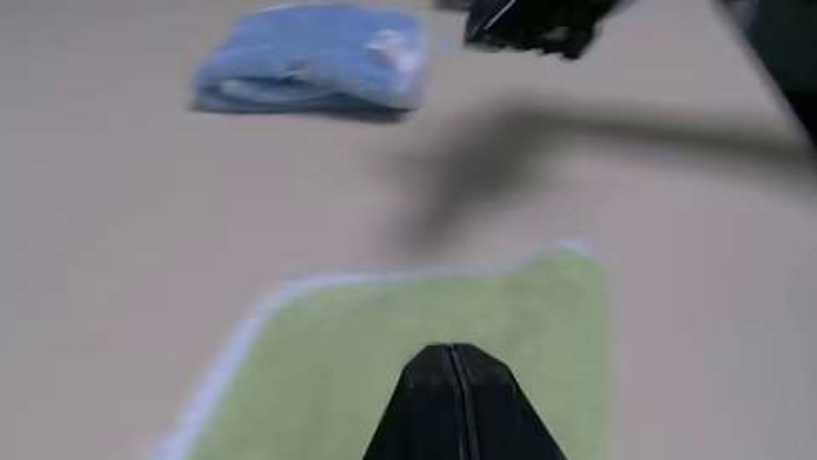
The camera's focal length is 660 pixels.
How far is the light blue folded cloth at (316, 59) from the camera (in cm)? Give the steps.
True span ≈ 12.5 cm
Edge pixels: (209, 56), (425, 63)
Span in pixels = sqrt((425 - 209)^2 + (63 - 56)^2) = 216 px
Distance from the camera = focal length * true span / span in pixels = 660 * 12.5 / 216 = 38.2 cm
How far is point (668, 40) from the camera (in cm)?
47.6
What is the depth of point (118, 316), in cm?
25.5
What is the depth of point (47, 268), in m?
0.28
